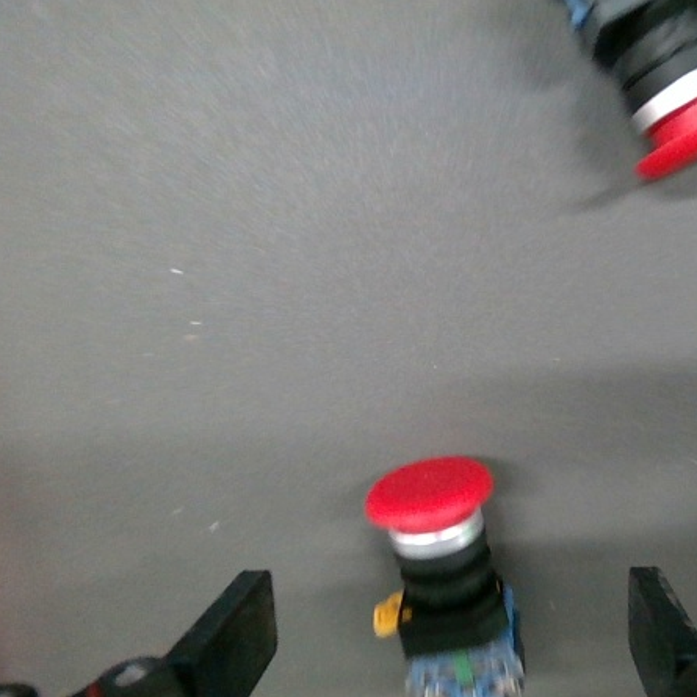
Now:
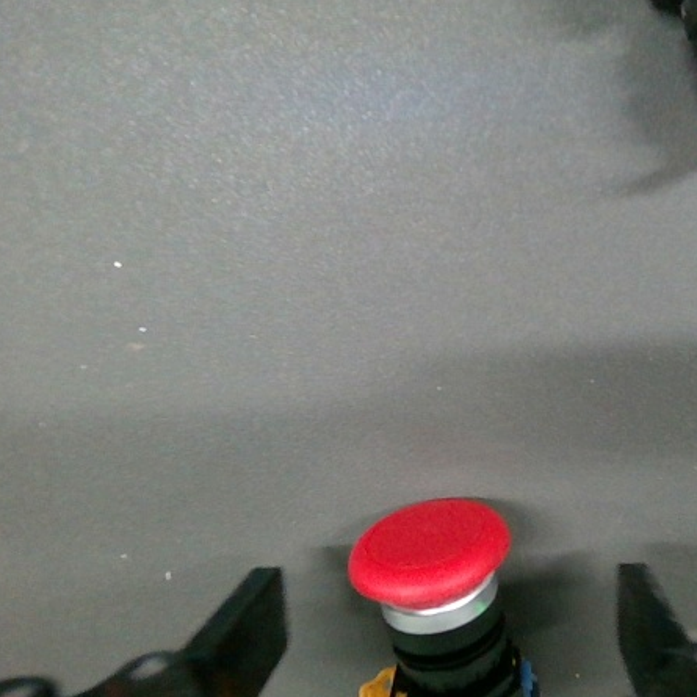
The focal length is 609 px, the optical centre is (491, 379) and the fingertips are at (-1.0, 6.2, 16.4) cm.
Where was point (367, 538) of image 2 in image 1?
[378, 484]
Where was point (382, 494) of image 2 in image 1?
[389, 456]
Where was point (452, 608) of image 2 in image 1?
[446, 537]
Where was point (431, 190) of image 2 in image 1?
[426, 208]
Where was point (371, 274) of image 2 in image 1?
[380, 276]
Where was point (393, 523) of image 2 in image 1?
[399, 473]
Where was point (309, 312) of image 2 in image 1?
[330, 307]
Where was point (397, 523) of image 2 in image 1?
[402, 473]
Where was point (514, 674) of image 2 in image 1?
[498, 594]
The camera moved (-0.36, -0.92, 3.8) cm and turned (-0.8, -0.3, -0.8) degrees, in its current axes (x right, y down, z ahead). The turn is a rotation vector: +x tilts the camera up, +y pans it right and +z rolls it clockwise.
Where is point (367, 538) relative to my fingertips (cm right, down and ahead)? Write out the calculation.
Match in image 1: (378, 484)
Lens distortion: small
With the camera's turn undone = (378, 484) rotated by (0.8, 0.3, 0.8) degrees = (380, 474)
Disparity in y = 474 − 538 = -64 px
Pixels from centre = 474 − 379 = 95 px
Depth = (focal length × move down − pixels from centre × move ahead) ÷ disparity = (609 × (-0.92) − 95 × 3.8) ÷ (-64) = (-560.28 − 361) ÷ (-64) = -921.28 ÷ (-64) = 14.4 cm
Right of the camera = (x − centre x) × depth ÷ focal length = (367 − 491) × 14.4 ÷ 609 = -2.9 cm
Down from the camera = (y − centre y) × depth ÷ focal length = (538 − 379) × 14.4 ÷ 609 = 3.8 cm
Offset = (right, down, depth) − fingertips = (-2.9, 3.8, 14.4) − (-1.0, 6.2, 16.4) = (-1.9, -2.4, -2.0) cm
Between the fingers? no
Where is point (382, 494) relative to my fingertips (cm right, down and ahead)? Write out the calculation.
Match in image 1: (389, 456)
Lens distortion: small
With the camera's turn undone = (389, 456) rotated by (0.8, 0.3, 0.8) degrees = (391, 446)
Disparity in y = 446 − 494 = -48 px
Pixels from centre = 446 − 379 = 67 px
Depth = (focal length × move down − pixels from centre × move ahead) ÷ disparity = (609 × (-0.92) − 67 × 3.8) ÷ (-48) = (-560.28 − 254.6) ÷ (-48) = -814.88 ÷ (-48) = 17.0 cm
Right of the camera = (x − centre x) × depth ÷ focal length = (382 − 491) × 17.0 ÷ 609 = -3.0 cm
Down from the camera = (y − centre y) × depth ÷ focal length = (494 − 379) × 17.0 ÷ 609 = 3.2 cm
Offset = (right, down, depth) − fingertips = (-3.0, 3.2, 17.0) − (-1.0, 6.2, 16.4) = (-2.0, -3.0, 0.6) cm
Between the fingers? no
